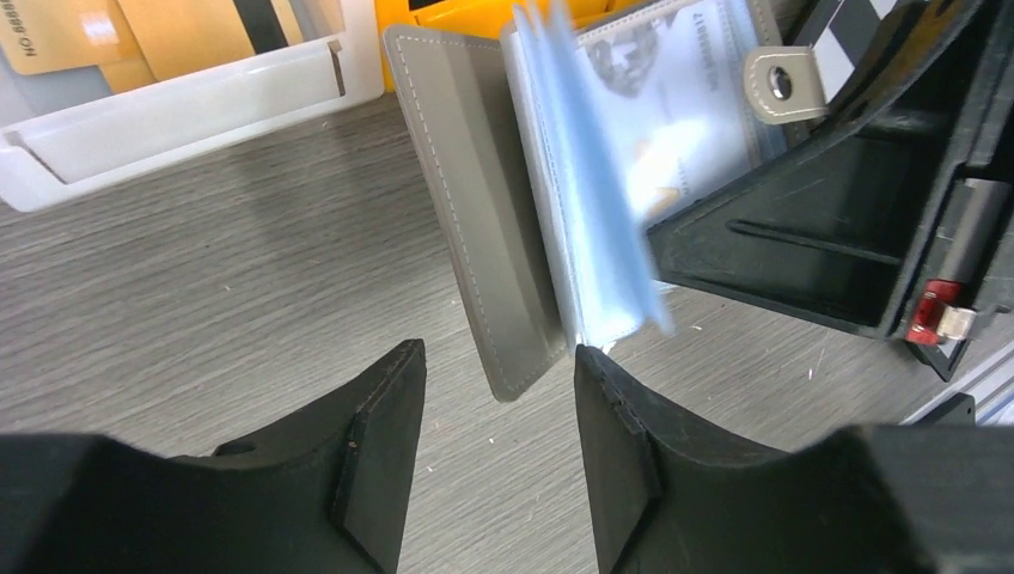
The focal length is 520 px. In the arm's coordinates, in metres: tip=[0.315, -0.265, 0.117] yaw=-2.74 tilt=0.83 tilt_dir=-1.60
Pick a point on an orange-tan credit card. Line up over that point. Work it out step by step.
Orange-tan credit card: pixel (65, 35)
Going straight down, the gripper lands at: (496, 351)
Error right in the image ≈ -0.117 m
Error up in the image ≈ 0.098 m
Image right, in the arm's axes = (cos(yaw), sin(yaw)) = (cos(-2.74), sin(-2.74)) = (-0.920, -0.391)
Image up, in the arm's axes = (-sin(yaw), cos(yaw)) = (0.391, -0.920)
Move = error right · image right + error up · image up = -0.117 · (-0.920, -0.391) + 0.098 · (0.391, -0.920) = (0.146, -0.044) m
Target = tip + move = (0.315, -0.265) + (0.146, -0.044) = (0.461, -0.309) m
Length of the move = √(0.146² + (-0.044)²) = 0.152 m
Lined up before moving (within 0.02 m)? 0.152 ≥ 0.02, so no
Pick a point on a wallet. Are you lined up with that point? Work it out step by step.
Wallet: pixel (490, 138)
Going straight down, the gripper lands at: (496, 351)
Error right in the image ≈ 0.000 m
Error up in the image ≈ 0.061 m
Image right, in the arm's axes = (cos(yaw), sin(yaw)) = (cos(-2.74), sin(-2.74)) = (-0.920, -0.391)
Image up, in the arm's axes = (-sin(yaw), cos(yaw)) = (0.391, -0.920)
Move = error right · image right + error up · image up = 0.000 · (-0.920, -0.391) + 0.061 · (0.391, -0.920) = (0.024, -0.056) m
Target = tip + move = (0.315, -0.265) + (0.024, -0.056) = (0.339, -0.321) m
Length of the move = √(0.024² + (-0.056)²) = 0.061 m
Lined up (within 0.02 m)? 0.061 ≥ 0.02, so no
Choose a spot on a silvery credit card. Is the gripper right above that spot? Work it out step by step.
Silvery credit card: pixel (691, 138)
Going straight down, the gripper lands at: (496, 351)
Error right in the image ≈ 0.069 m
Error up in the image ≈ 0.064 m
Image right, in the arm's axes = (cos(yaw), sin(yaw)) = (cos(-2.74), sin(-2.74)) = (-0.920, -0.391)
Image up, in the arm's axes = (-sin(yaw), cos(yaw)) = (0.391, -0.920)
Move = error right · image right + error up · image up = 0.069 · (-0.920, -0.391) + 0.064 · (0.391, -0.920) = (-0.038, -0.086) m
Target = tip + move = (0.315, -0.265) + (-0.038, -0.086) = (0.277, -0.351) m
Length of the move = √((-0.038)² + (-0.086)²) = 0.094 m
Lined up (within 0.02 m)? 0.094 ≥ 0.02, so no
